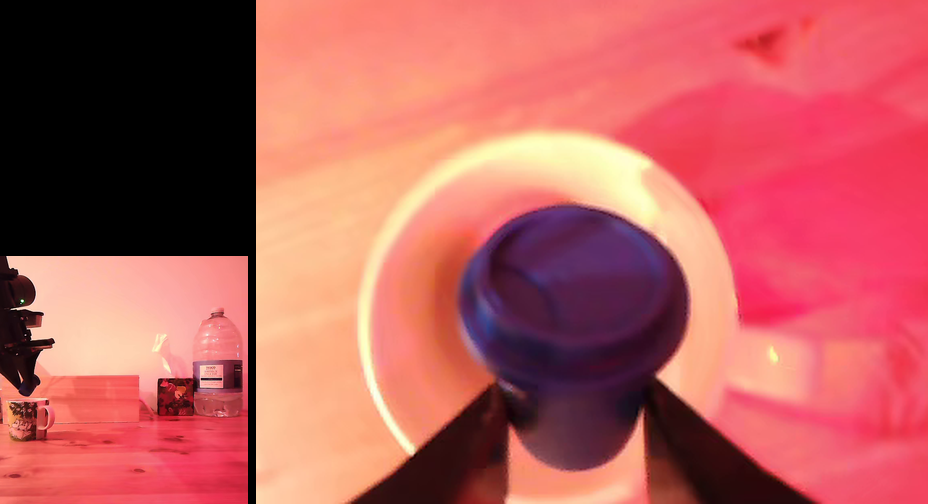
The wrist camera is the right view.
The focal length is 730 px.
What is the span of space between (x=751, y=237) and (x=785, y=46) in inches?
2.51

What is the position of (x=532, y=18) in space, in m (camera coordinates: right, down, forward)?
(-0.020, -0.077, 0.237)

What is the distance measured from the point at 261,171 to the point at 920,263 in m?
0.214

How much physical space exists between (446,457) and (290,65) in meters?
0.179

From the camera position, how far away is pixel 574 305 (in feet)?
0.306

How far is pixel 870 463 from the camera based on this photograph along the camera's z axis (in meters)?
0.239

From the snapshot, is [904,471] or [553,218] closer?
[553,218]

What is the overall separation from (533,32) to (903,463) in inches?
7.14

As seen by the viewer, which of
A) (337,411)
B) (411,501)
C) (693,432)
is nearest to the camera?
(411,501)

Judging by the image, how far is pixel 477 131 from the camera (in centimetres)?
23.5

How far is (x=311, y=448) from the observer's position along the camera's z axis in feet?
0.749

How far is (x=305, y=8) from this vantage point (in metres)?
0.233

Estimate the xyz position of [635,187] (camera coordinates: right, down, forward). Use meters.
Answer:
(0.010, -0.015, 0.169)

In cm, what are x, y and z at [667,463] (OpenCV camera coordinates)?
(1.0, 2.9, 10.2)

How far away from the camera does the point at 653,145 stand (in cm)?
23.8

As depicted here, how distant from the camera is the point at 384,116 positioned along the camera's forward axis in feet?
0.765

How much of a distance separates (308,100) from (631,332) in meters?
0.181

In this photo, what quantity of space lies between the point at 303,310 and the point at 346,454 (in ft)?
0.159

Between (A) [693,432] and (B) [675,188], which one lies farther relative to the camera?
(B) [675,188]

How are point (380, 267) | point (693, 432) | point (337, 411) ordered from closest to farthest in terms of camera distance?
point (693, 432) → point (380, 267) → point (337, 411)

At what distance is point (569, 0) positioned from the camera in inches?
9.36

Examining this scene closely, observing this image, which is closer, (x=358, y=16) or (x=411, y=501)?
(x=411, y=501)

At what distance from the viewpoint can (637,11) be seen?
0.784 feet
